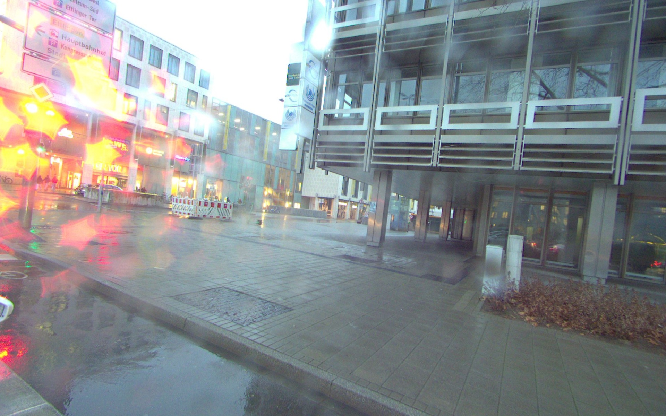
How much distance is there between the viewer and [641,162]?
9.13 metres

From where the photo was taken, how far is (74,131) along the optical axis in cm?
4171

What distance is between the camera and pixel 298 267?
7.91m

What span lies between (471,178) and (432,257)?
138 inches

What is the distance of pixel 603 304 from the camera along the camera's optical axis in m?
5.60

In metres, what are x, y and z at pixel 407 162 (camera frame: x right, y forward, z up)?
(2.60, 12.23, 1.88)

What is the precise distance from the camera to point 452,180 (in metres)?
14.7

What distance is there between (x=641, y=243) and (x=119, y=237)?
33059 mm

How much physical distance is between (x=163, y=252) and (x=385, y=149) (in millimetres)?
8063

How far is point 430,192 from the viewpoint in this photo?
2067 centimetres

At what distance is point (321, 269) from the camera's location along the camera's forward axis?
7.81 meters

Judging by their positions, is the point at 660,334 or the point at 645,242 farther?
the point at 645,242

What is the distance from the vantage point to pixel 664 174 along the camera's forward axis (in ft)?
29.3

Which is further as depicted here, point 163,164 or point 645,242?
point 163,164

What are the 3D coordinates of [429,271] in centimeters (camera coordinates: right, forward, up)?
(268, 960, -146)

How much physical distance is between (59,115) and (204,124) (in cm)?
1773

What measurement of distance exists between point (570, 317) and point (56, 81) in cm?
1326

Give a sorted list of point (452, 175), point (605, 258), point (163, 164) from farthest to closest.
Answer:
point (163, 164) → point (452, 175) → point (605, 258)

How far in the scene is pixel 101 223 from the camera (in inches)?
478

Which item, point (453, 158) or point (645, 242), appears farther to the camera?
point (645, 242)

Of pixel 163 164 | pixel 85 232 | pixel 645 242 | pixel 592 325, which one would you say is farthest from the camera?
pixel 163 164

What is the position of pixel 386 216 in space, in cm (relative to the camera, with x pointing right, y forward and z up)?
(220, 1438, 3)

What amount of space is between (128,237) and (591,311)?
35.9 ft
